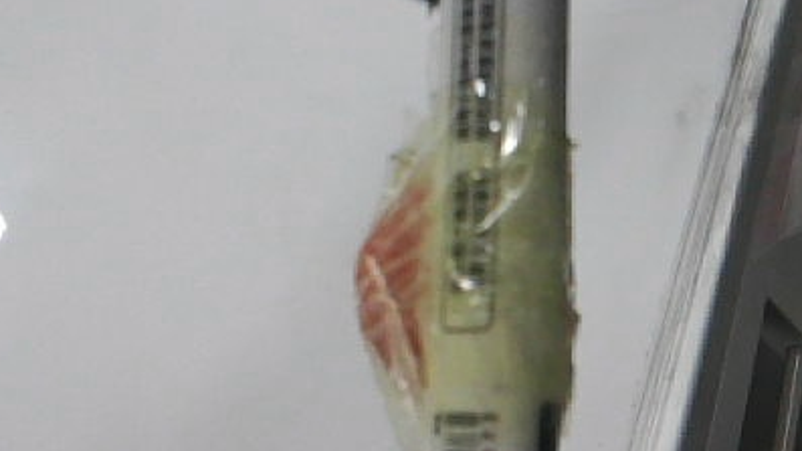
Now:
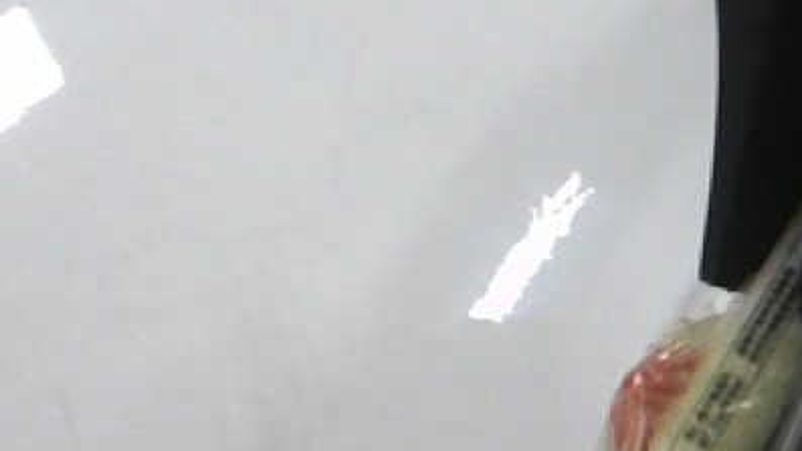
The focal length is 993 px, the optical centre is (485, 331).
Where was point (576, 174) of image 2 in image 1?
hidden
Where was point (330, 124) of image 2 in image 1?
[275, 273]
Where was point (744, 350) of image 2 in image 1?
moved
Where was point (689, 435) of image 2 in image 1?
moved
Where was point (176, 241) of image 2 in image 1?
[158, 434]
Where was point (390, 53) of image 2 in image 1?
[316, 185]
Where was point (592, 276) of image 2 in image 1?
hidden
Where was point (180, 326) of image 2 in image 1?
out of view
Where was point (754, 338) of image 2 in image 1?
moved
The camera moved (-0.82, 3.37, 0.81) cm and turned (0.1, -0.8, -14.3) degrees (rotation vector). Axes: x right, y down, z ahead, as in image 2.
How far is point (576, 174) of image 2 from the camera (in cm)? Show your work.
Match in image 1: hidden, so can't triangulate
Depth ≈ 37.0 cm
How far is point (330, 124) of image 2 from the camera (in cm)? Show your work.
Match in image 1: (275, 273)
Lens distortion: small
Without the rotation = (275, 273) rotated by (-0.1, 0.8, 14.3) degrees = (310, 227)
Disparity in y = 227 − 124 = 103 px
Pixels from centre = 227 − 331 = -104 px
Depth = (focal length × move down − pixels from centre × move ahead) / disparity = (993 × 3.37 − (-104) × 0.81) / 103 = (3346.41 − (-84.24)) / 103 = 3430.65 / 103 = 33.3 cm
